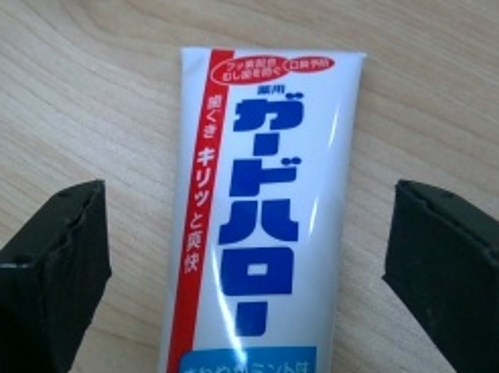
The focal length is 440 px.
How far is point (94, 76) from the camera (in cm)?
16.1
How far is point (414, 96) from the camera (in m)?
0.15
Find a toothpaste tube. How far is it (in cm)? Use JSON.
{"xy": [268, 98], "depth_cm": 12.9}
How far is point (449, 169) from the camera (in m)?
0.14
